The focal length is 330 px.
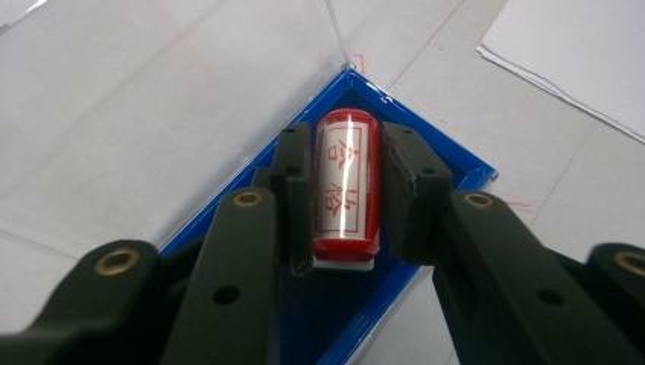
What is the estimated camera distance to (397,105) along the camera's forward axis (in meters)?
0.15

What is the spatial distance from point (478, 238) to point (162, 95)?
0.17 meters

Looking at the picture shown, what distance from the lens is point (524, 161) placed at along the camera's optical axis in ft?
0.52

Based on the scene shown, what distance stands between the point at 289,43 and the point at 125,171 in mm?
110

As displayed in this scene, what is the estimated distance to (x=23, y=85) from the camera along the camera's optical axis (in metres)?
0.18

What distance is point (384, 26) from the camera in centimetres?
18.6

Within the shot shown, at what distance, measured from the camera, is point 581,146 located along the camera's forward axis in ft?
0.52

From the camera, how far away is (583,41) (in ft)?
0.58

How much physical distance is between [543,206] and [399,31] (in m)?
0.12

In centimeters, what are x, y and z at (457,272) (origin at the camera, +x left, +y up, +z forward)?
(-3.1, -2.1, 7.5)

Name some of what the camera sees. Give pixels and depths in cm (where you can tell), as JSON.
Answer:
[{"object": "red stamp", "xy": [344, 189], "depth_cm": 10.0}, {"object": "blue ink pad tray", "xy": [448, 163]}]

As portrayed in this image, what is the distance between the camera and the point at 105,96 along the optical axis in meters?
0.18

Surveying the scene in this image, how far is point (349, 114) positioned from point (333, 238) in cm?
4.0

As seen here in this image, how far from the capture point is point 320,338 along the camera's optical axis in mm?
125

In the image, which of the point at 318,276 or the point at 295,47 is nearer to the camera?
the point at 318,276

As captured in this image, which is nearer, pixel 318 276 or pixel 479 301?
pixel 479 301

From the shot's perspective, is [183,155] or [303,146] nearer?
[303,146]

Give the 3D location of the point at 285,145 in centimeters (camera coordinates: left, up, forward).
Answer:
(1.1, 1.1, 9.9)
